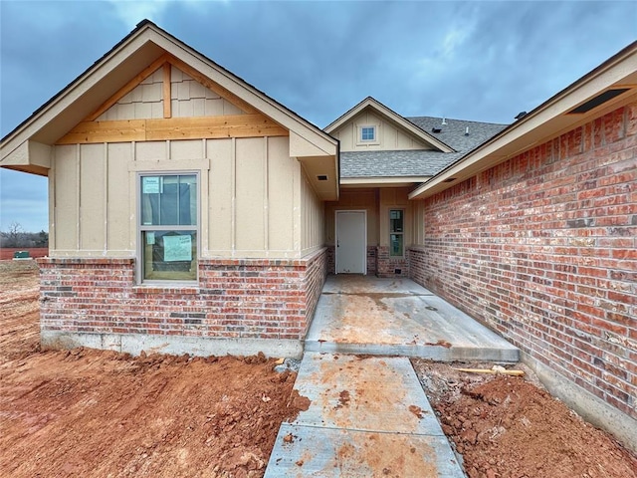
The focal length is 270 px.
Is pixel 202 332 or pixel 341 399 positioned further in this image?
pixel 202 332

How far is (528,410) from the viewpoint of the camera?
2457mm

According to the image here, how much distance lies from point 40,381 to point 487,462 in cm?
469

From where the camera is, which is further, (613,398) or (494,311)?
(494,311)

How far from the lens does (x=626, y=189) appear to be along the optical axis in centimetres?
218

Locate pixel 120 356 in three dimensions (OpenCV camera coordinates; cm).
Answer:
(-274, 162, 370)

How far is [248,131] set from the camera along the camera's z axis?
3611 millimetres

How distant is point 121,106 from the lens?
12.4ft

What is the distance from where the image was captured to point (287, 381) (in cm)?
300

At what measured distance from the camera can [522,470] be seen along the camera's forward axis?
189 cm

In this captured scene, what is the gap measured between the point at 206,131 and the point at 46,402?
356 centimetres

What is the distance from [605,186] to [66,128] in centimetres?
631

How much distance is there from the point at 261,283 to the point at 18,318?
5.70 metres

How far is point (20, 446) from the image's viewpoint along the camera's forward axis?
7.31 feet

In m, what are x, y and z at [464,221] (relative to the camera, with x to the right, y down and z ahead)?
(2.66, -0.32, 4.86)

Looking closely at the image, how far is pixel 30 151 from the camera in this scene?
3.58 m

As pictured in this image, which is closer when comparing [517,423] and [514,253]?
[517,423]

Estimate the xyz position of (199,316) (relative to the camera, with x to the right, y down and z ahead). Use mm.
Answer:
(-1641, 1065, 3678)

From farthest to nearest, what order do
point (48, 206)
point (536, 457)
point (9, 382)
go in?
1. point (48, 206)
2. point (9, 382)
3. point (536, 457)

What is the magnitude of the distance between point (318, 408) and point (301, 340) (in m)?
1.17

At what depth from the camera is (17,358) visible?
3.68 m

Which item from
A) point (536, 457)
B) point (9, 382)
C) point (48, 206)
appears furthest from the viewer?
point (48, 206)

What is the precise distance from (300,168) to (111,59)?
276 centimetres
